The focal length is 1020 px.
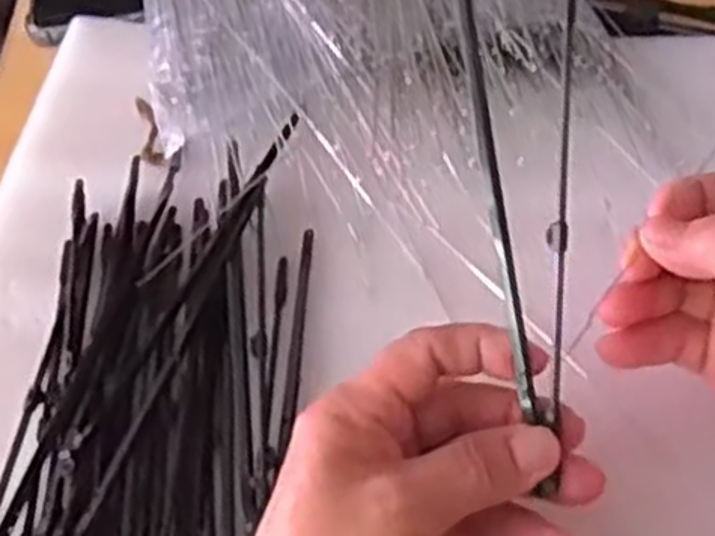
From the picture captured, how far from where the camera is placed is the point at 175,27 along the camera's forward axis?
1.621 feet

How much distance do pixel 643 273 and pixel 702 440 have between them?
0.254 ft

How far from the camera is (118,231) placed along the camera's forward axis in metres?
0.461

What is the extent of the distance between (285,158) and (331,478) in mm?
180

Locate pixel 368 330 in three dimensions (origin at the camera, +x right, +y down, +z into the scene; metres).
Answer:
(0.005, 0.025, 0.422)

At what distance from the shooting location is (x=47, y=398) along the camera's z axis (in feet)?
1.344

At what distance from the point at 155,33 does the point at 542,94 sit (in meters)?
0.198

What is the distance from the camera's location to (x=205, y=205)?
466 millimetres

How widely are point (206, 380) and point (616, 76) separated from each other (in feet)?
0.746

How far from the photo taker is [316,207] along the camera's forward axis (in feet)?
1.487

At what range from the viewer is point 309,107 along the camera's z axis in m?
0.462

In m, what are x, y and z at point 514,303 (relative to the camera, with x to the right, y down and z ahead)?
(0.052, 0.011, 0.337)

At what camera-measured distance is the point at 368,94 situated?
45.5cm

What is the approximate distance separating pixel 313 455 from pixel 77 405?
0.408 feet

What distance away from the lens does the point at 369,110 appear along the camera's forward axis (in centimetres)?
45.2

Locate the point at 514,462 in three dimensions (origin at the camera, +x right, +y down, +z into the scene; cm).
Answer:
(5.0, 6.1, 32.9)

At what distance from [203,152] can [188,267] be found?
0.056 meters

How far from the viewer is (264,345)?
414mm
